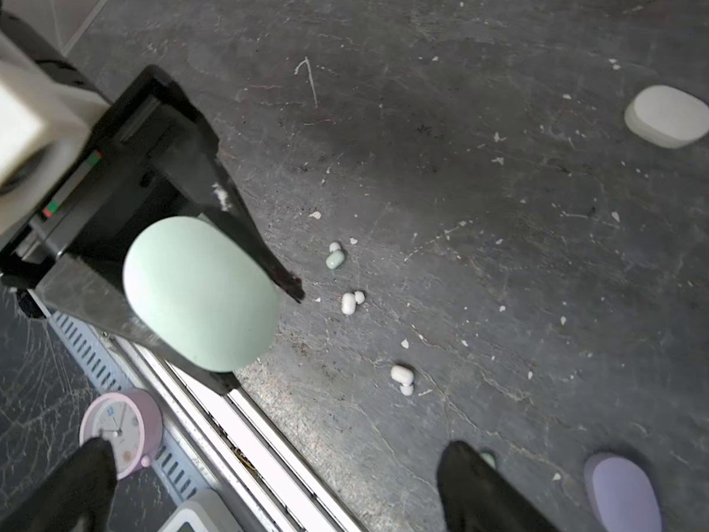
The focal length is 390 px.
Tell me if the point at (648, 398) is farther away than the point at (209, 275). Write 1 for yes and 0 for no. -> 1
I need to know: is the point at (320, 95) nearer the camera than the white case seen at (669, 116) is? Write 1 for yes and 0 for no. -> 0
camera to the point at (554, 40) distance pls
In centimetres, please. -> The camera sees the point at (554, 40) at a depth of 45.5 cm.
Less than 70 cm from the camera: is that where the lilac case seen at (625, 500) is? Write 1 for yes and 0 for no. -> 1
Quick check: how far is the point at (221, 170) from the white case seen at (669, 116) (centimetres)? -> Straight-line distance, the point at (221, 170) to the white case seen at (669, 116): 43.4 cm.
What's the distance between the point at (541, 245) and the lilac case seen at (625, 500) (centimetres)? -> The distance from the point at (541, 245) to the lilac case seen at (625, 500) is 20.1 cm.
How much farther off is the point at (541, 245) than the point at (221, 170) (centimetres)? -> The camera's distance to the point at (541, 245) is greater than its distance to the point at (221, 170) by 28.6 cm.
